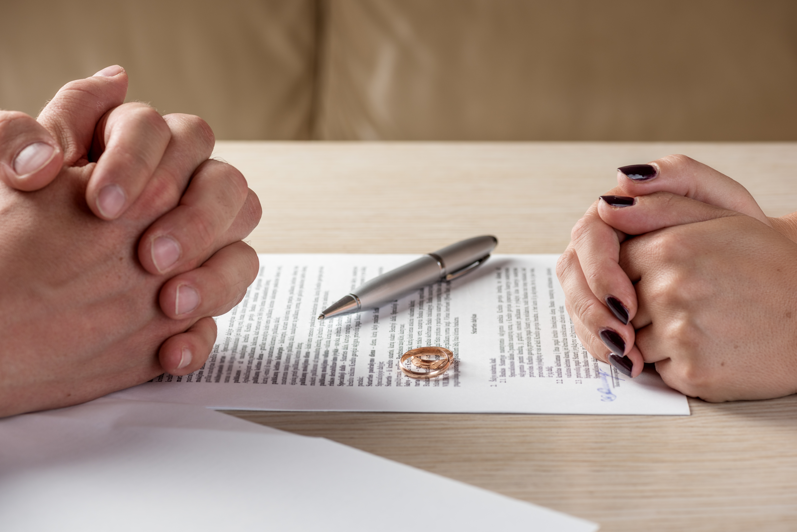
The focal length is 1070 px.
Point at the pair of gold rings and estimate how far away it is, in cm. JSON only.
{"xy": [426, 362], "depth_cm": 42.5}
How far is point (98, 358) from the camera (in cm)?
40.0
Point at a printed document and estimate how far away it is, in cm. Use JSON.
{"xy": [373, 342], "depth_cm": 44.7}
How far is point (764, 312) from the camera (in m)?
0.40
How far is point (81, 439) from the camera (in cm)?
37.7
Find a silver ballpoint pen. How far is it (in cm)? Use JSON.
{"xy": [417, 275], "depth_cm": 49.1}
